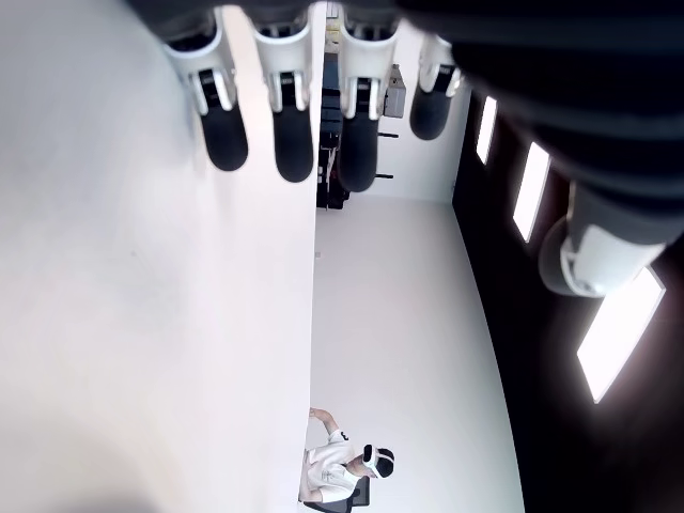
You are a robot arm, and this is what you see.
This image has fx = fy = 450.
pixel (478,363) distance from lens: 9 ft
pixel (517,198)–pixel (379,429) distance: 5 ft
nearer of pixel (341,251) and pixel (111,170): Pixel (111,170)
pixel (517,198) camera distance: 9 ft
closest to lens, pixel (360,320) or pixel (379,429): Pixel (379,429)
